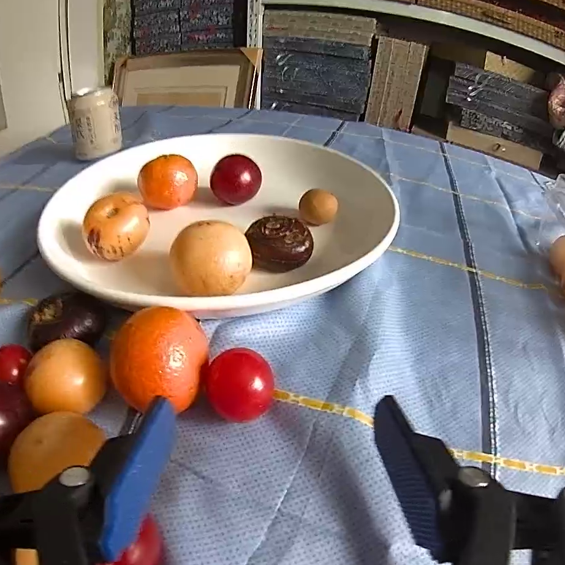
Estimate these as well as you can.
Prompt: how wide the red cherry tomato near (240, 385) is? Tell me briefly.
Response: Just about 3.0 centimeters.

Prompt: From this vantage point, how far off is the red cherry tomato near (240, 385)? Answer in a sentence.
Response: Its depth is about 14.8 centimeters.

Prompt: depth from camera for the can near (96, 124)
Tell me briefly.
Response: About 37.7 centimeters.

